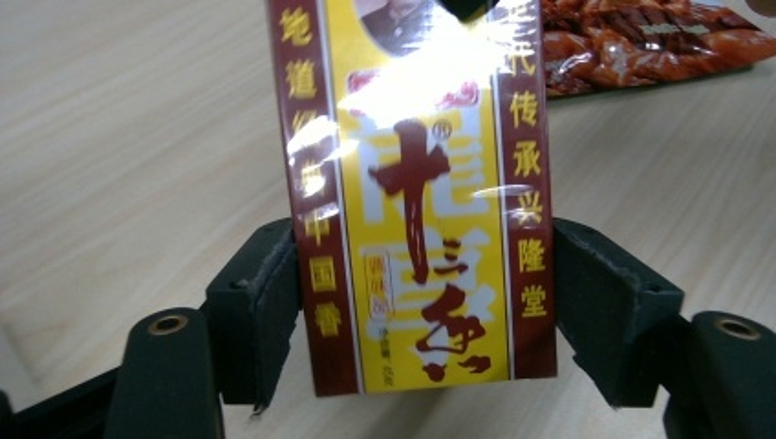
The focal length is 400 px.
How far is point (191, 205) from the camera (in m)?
0.182
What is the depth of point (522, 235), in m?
0.089
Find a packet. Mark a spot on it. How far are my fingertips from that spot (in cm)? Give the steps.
Where the fingertips would meet: pixel (424, 242), depth ≈ 11.2 cm
Packet: pixel (410, 86), depth ≈ 8.5 cm
Ahead = object depth - fingertip depth = 8.5 - 11.2 = -2.7 cm
Right of the fingertips ≈ -0.5 cm
Down from the fingertips ≈ -3.5 cm
Distance = sqrt(ahead^2 + right^2 + down^2) = sqrt((-2.7)^2 + (-0.5)^2 + (-3.5)^2) = 4.4 cm
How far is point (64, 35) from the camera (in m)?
0.259
